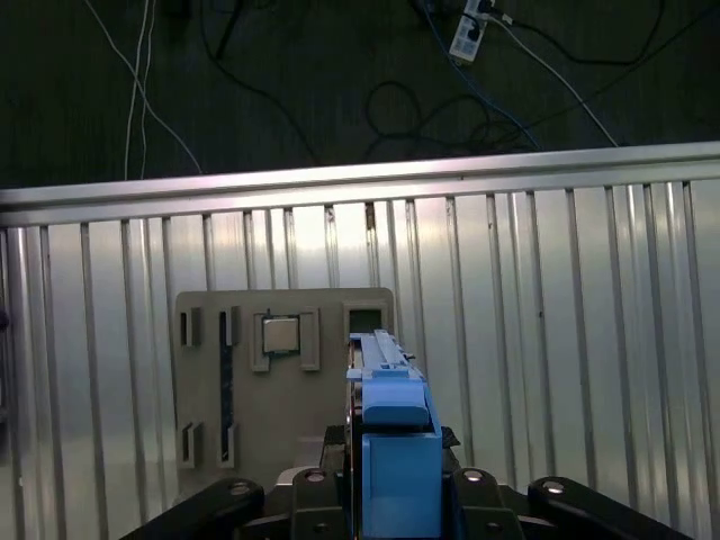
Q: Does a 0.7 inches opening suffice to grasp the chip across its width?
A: No
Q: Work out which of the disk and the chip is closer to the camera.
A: disk
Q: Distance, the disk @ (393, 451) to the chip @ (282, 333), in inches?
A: 12.3
